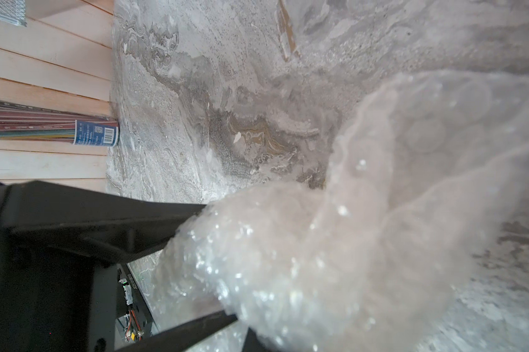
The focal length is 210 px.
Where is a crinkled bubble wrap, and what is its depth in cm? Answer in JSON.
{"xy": [437, 133], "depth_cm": 10.7}
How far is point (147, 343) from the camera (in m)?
0.06
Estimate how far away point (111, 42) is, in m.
0.49
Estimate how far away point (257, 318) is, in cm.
7.3
